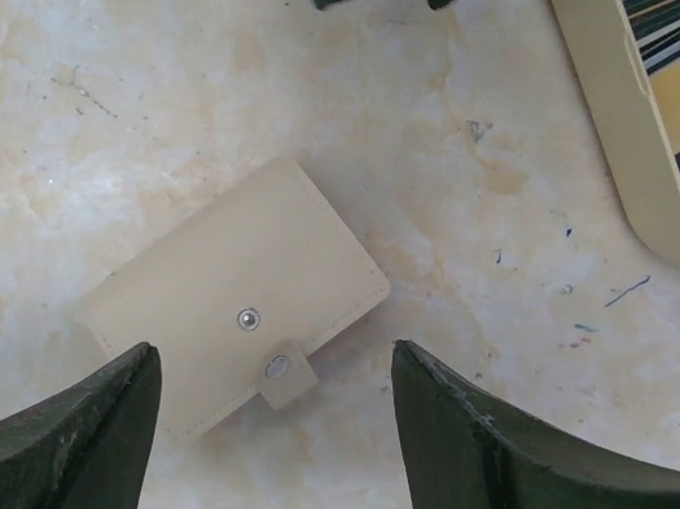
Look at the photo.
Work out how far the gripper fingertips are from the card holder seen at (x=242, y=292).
3.0 inches from the fingertips.

